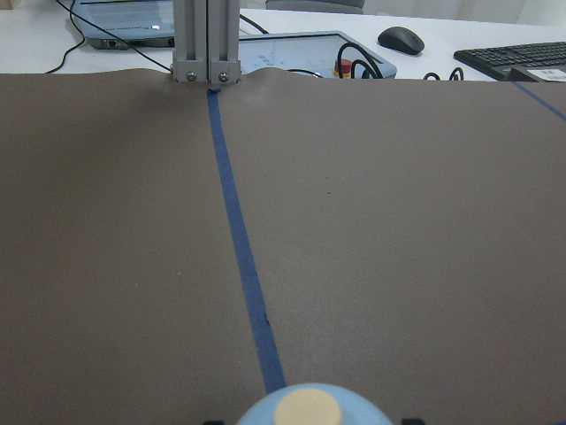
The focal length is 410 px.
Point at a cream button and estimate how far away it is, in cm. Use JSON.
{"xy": [307, 406], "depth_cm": 14.9}
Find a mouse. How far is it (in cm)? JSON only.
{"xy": [400, 39], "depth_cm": 88.0}
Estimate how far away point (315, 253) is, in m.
0.264
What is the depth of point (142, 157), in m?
0.325
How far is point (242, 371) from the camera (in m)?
0.197
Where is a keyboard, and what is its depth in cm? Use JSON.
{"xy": [496, 61], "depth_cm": 86.0}
